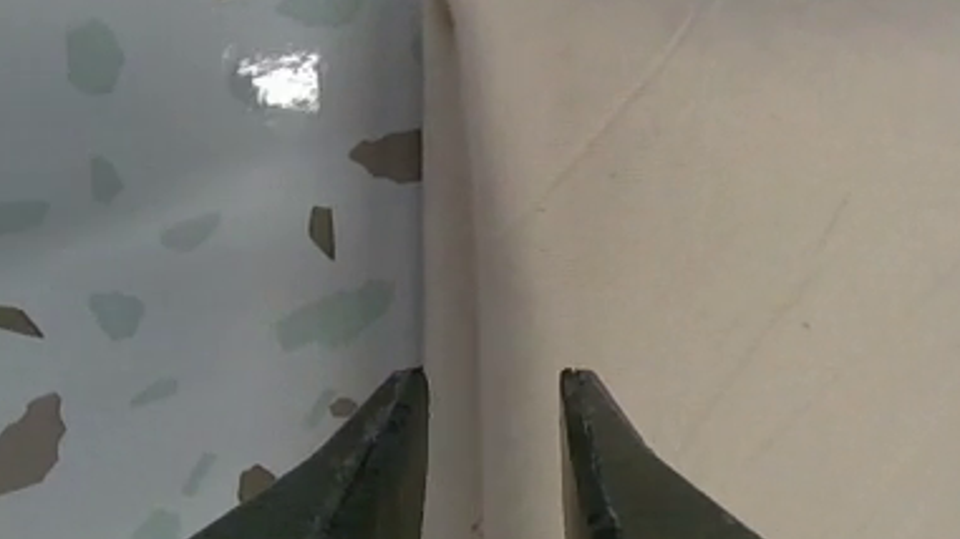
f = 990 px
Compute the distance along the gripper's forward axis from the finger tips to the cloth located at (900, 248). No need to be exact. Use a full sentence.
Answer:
The along-axis distance from the fingertips to the cloth located at (900, 248) works out to 7 centimeters.
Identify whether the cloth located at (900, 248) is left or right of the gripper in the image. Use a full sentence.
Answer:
From the hand's current position, the cloth located at (900, 248) is to the right.
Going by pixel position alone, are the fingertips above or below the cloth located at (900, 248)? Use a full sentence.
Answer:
In the photo, the fingertips are below the cloth located at (900, 248).
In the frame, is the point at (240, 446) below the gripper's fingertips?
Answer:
Yes.
